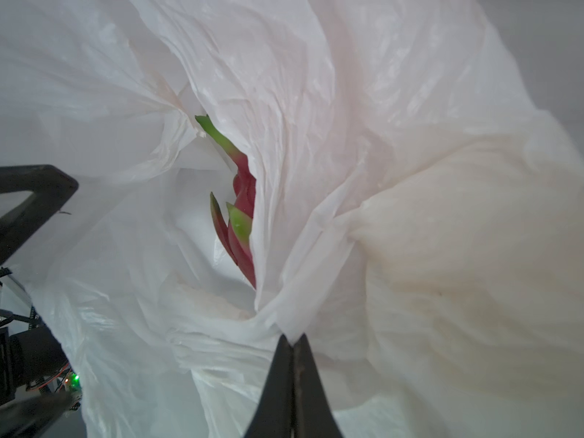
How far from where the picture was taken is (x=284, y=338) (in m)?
0.088

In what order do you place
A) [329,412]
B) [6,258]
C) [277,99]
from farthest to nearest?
[6,258] → [277,99] → [329,412]

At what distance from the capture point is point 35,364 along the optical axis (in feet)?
1.037

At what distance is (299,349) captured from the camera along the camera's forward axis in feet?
0.273

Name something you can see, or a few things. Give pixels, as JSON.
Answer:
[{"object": "plastic bag", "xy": [328, 114]}, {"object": "dragon fruit", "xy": [242, 227]}]

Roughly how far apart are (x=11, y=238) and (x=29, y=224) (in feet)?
0.036

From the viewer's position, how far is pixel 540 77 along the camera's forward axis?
0.466ft

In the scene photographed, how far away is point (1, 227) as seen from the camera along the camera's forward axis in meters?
0.114

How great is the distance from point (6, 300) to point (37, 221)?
0.594m

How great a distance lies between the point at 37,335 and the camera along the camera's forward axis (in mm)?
330

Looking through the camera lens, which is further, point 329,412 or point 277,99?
point 277,99

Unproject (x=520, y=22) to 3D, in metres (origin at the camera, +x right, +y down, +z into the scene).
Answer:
(0.139, -0.112, 0.144)

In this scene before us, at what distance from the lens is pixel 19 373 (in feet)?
0.997

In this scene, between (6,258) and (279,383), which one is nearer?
(279,383)

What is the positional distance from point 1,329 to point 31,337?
3.2 centimetres

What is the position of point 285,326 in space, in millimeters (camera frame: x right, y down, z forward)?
(-2, 38, 96)

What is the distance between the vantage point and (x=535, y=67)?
5.62 inches
